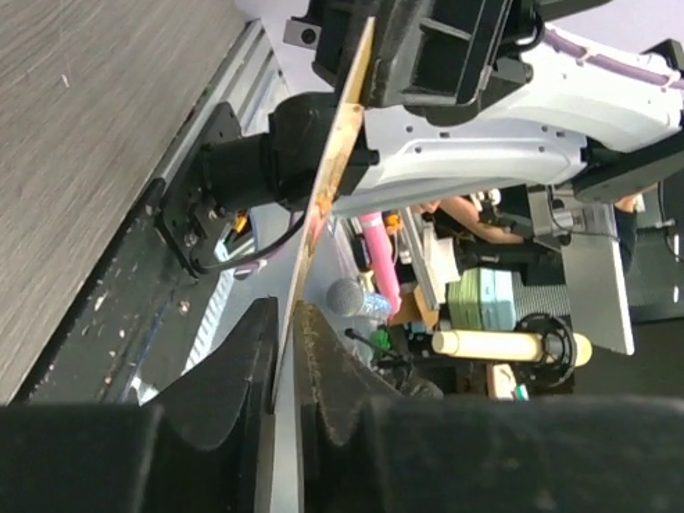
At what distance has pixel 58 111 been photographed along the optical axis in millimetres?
362

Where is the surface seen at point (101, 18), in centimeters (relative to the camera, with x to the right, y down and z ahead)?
(-17.7, -17.6, 42.2)

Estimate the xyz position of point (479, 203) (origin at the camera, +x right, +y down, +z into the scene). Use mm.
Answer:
(323, -128, 1452)

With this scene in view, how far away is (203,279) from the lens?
1.621 ft

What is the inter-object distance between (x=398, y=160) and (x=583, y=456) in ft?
1.511

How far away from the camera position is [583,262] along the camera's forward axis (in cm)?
108.4

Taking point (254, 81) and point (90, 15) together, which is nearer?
point (90, 15)

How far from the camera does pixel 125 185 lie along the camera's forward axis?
16.53 inches

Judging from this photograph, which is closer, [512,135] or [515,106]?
[515,106]

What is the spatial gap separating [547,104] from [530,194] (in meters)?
0.667

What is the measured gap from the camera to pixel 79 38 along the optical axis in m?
0.394

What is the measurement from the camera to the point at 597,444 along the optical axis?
0.113ft

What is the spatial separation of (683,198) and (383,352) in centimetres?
52.4

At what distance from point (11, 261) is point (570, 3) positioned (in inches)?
12.44

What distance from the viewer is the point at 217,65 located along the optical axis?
1.984ft

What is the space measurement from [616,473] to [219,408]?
0.176ft

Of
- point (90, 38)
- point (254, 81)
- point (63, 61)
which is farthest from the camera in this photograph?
point (254, 81)

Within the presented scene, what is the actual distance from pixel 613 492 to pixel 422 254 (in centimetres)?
145.5

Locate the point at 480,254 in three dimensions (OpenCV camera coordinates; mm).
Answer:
(351, -7, 1570)

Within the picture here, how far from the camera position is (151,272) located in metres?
0.433

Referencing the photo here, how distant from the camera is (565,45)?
1.291ft

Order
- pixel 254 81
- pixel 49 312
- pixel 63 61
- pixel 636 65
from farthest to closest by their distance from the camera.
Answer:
pixel 254 81, pixel 636 65, pixel 63 61, pixel 49 312

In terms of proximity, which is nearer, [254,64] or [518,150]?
[518,150]
